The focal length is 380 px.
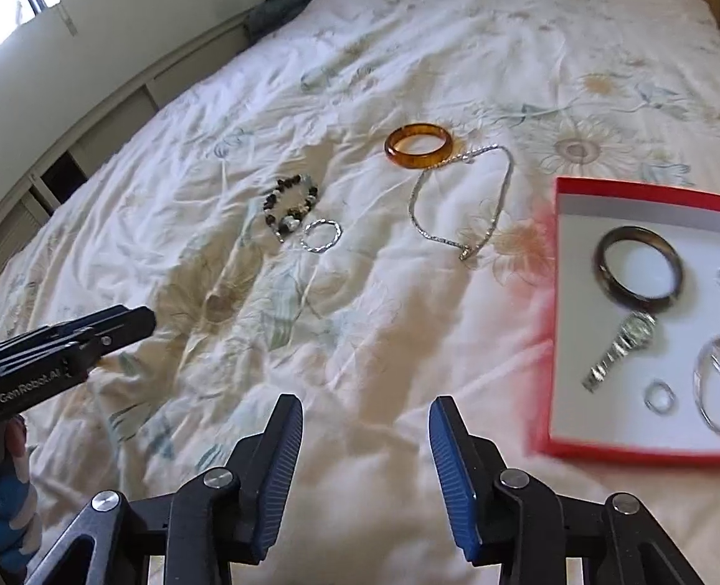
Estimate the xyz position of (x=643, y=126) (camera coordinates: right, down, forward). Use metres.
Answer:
(0.331, -0.200, 0.331)

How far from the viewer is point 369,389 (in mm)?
246

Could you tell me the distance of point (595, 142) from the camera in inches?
12.98

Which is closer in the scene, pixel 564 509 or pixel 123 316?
pixel 564 509

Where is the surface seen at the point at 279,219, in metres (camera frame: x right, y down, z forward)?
(-0.081, -0.074, 0.381)

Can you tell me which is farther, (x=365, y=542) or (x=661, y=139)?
(x=661, y=139)

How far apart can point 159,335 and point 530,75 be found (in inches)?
22.69

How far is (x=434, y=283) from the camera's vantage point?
0.284 metres

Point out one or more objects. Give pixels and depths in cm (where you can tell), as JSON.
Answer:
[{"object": "dark bangle", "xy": [639, 266]}, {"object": "red box", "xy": [585, 288], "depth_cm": 24.4}, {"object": "watch", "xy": [621, 347], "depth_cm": 21.0}, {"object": "small silver ring bracelet", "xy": [321, 235]}, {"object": "amber bangle", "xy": [416, 139]}, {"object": "silver chain necklace", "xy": [459, 207]}]

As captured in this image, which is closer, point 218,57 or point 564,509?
point 564,509

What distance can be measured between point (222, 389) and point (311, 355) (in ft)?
0.254

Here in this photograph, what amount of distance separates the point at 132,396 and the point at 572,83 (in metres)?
0.638

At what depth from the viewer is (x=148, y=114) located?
4.555 ft

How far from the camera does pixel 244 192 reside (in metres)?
0.404

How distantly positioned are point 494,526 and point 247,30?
226.3 centimetres

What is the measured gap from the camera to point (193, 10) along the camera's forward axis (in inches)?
52.86

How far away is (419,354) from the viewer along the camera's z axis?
0.848 ft

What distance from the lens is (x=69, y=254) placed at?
484 mm
